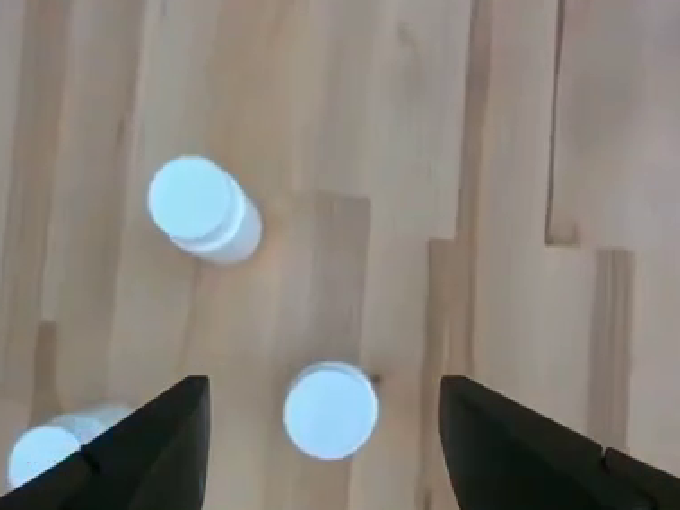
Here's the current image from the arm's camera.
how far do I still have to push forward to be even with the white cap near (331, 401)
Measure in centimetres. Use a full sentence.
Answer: In the gripper's forward direction, the gap from the tips to the white cap near (331, 401) measures 11.0 centimetres.
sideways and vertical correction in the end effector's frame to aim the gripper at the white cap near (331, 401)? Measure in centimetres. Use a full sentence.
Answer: The sideways and vertical offset from the gripper's axis to the white cap near (331, 401) is 0.9 centimetres to the right and 6.2 centimetres down.
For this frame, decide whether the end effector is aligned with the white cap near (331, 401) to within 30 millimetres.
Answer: No.
